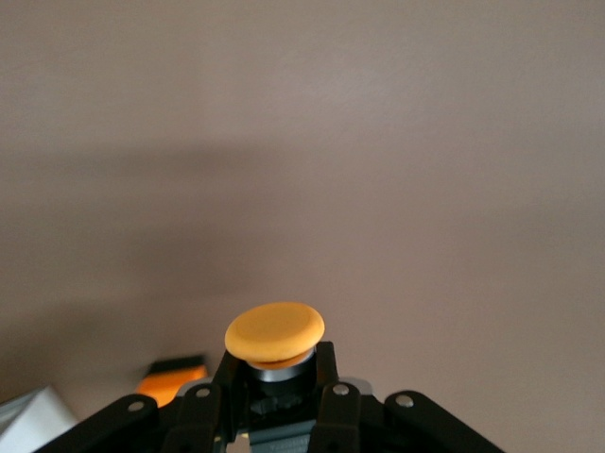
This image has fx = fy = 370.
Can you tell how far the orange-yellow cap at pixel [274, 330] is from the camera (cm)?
13.9 cm
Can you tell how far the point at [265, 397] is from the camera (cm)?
13.3 cm
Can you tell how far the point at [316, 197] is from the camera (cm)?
41.8 cm
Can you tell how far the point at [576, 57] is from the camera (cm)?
39.1 cm
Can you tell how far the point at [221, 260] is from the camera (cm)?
43.2 cm
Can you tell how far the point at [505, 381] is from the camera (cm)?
50.2 cm
